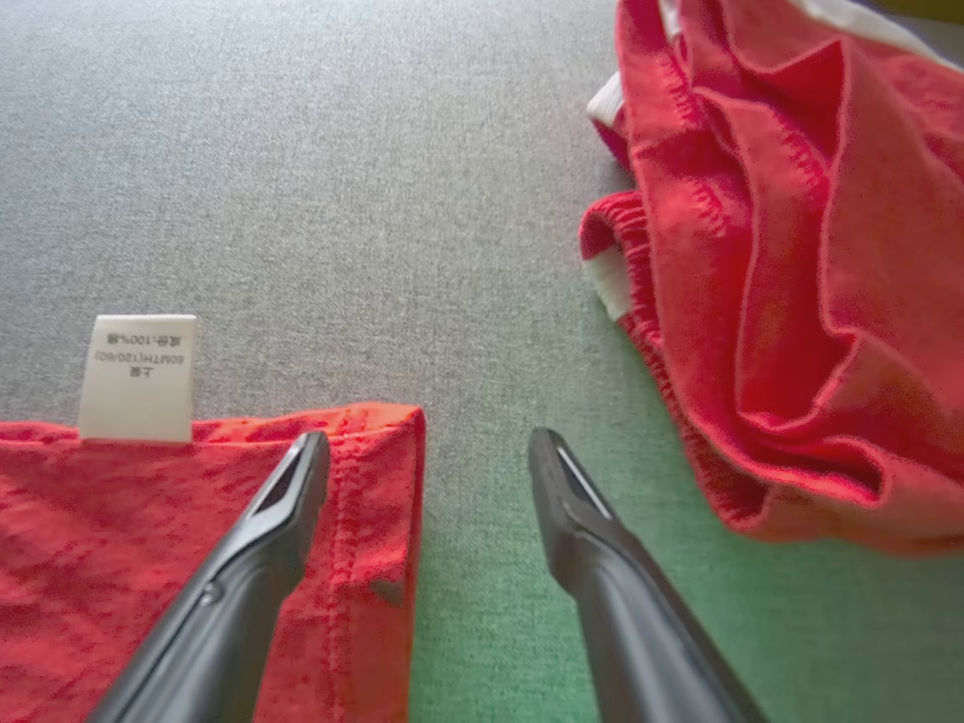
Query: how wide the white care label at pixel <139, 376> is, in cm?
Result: My estimate is 3.0 centimeters.
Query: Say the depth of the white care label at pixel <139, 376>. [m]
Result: It's roughly 0.133 meters from the lens.
